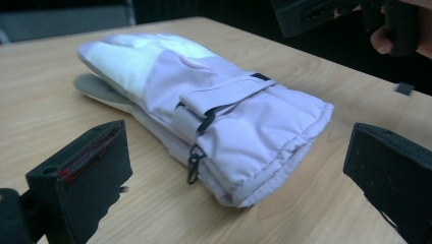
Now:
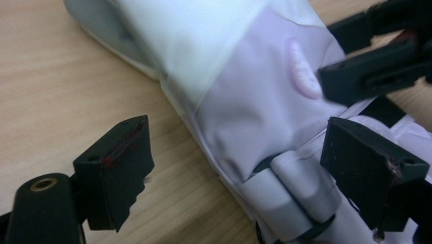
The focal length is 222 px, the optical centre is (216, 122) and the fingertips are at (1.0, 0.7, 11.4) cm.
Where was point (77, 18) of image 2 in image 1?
[81, 90]
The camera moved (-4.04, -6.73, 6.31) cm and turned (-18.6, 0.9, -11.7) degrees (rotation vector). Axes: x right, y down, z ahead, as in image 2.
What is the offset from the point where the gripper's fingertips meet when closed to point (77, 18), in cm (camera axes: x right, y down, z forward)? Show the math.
In image 1: (81, 90)
Lens distortion: small
Without the rotation = (81, 90) rotated by (18.6, -0.9, 11.7) degrees = (76, -23)
Parallax in y = -23 - 18 = -41 px
Pixels from centre = -23 - 122 = -145 px
Depth = (focal length × move down - pixels from centre × move ahead) / parallax = (222 × (-6.73) - (-145) × 6.31) / (-41) = (-1494.06 - (-914.95)) / (-41) = -579.11 / (-41) = 14.1 cm
Right of the camera = (x - centre x) × depth / focal length = (77 - 216) × 14.1 / 222 = -8.8 cm
Down from the camera = (y - centre y) × depth / focal length = (18 - 122) × 14.1 / 222 = -6.6 cm
Offset = (right, down, depth) - fingertips = (-8.8, -6.6, 14.1) - (1.0, 0.7, 11.4) = (-9.8, -7.3, 2.7) cm
Between the fingers? no
